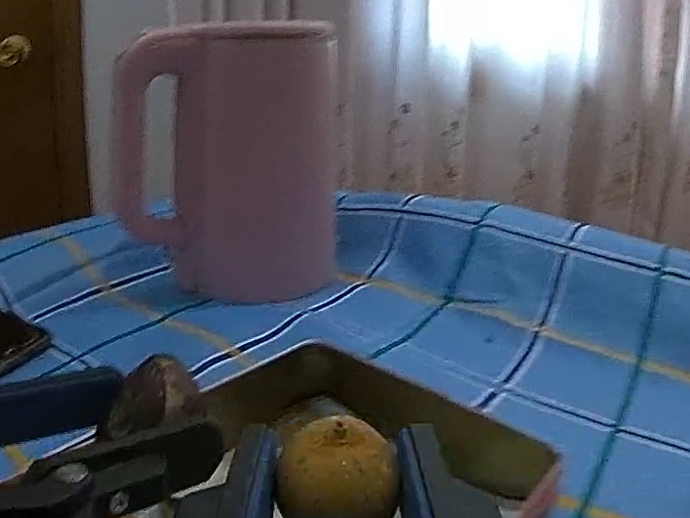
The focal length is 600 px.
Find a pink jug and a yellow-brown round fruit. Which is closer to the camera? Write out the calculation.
Pink jug: pixel (251, 229), depth ~ 44.5 cm
Yellow-brown round fruit: pixel (337, 476), depth ~ 10.5 cm
Comparison: 10.5 < 44.5
Closer: yellow-brown round fruit
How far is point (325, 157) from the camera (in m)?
0.46
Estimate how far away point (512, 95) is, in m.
1.21
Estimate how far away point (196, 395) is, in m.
0.16
